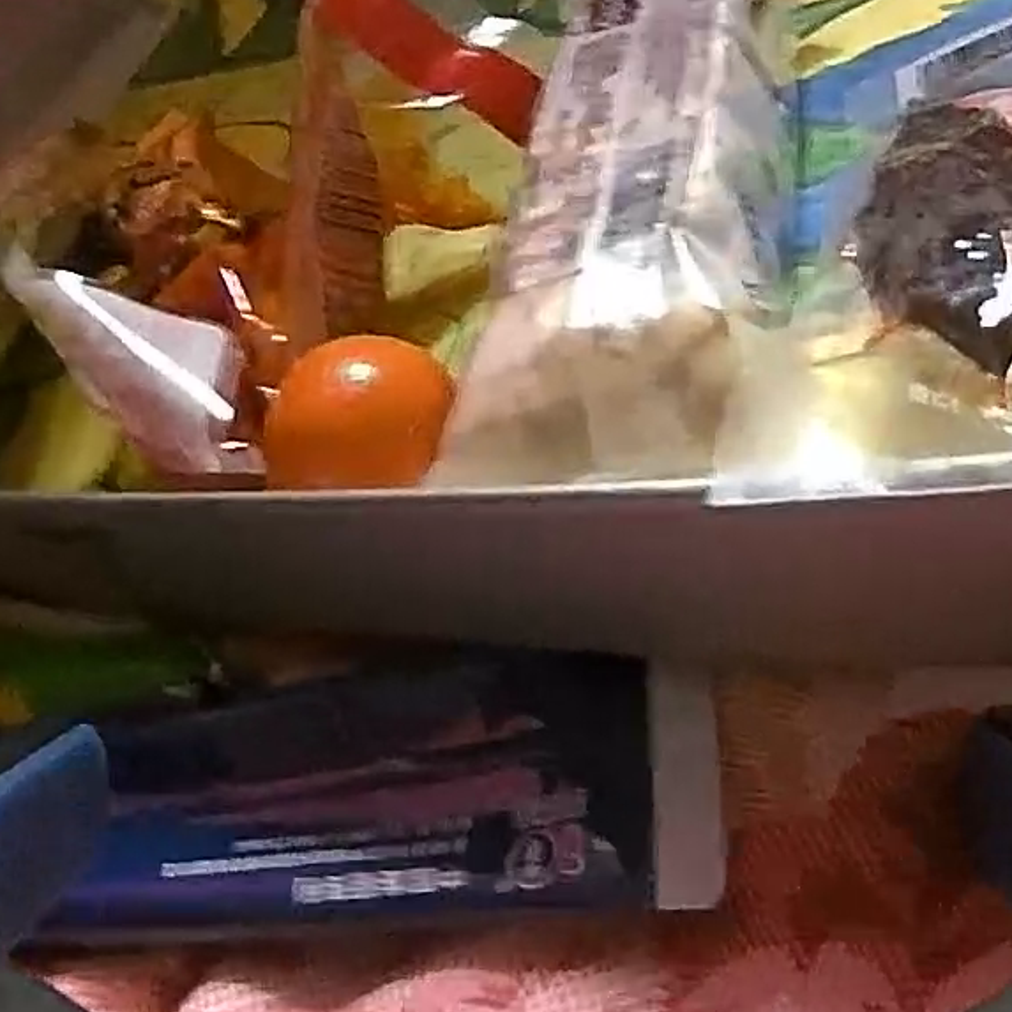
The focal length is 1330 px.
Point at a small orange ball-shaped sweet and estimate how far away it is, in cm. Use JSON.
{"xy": [361, 412], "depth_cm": 18.4}
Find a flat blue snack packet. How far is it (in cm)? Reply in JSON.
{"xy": [375, 816], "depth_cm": 17.0}
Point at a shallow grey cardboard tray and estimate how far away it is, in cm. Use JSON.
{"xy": [553, 578], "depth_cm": 15.8}
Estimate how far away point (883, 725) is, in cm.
15.5
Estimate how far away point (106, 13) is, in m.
0.431
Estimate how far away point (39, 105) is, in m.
0.410
